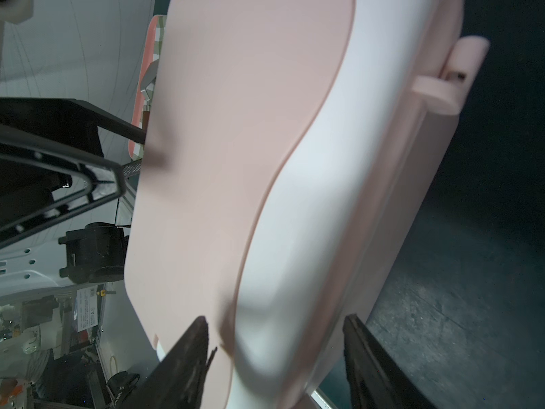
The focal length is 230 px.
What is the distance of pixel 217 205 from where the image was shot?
10.2 cm

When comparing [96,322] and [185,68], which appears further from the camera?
[96,322]

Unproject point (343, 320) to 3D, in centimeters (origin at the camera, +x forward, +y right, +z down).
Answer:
(9.9, 3.0, 4.6)

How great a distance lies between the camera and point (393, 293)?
0.199m

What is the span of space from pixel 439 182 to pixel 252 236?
0.166 m

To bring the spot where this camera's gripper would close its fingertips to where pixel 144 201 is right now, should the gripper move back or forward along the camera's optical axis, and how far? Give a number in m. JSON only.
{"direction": "forward", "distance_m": 0.060}

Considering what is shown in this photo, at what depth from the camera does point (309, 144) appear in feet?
0.238

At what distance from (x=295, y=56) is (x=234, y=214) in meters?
0.058

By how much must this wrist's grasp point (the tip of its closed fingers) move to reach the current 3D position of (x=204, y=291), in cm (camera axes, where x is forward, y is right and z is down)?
(1.6, -3.2, -1.0)

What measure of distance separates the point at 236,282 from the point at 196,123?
0.242 feet

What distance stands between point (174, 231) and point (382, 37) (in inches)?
4.79

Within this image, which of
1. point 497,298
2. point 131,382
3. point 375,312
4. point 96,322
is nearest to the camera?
point 497,298

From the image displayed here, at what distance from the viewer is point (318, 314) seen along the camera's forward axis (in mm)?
84

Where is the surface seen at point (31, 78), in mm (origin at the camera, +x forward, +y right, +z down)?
(461, -497, -241)

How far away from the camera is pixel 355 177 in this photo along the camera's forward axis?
6.7 centimetres

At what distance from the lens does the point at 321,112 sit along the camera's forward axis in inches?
2.74

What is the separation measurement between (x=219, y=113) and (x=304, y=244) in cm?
6.5

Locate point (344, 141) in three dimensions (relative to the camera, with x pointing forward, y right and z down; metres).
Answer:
(0.067, 0.021, -0.017)

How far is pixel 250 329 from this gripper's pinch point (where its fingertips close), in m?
0.009

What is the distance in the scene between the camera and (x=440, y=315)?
178mm

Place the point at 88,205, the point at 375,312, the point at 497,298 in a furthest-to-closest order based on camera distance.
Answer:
the point at 375,312 → the point at 497,298 → the point at 88,205

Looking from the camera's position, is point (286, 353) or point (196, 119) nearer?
point (286, 353)

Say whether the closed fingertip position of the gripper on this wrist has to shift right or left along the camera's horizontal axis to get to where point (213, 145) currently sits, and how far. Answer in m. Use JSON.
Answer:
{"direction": "left", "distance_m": 0.026}

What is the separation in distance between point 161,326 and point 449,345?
0.671 ft

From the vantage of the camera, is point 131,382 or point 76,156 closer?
point 76,156

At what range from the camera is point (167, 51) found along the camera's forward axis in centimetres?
13.5

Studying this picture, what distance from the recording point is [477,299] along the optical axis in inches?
6.47
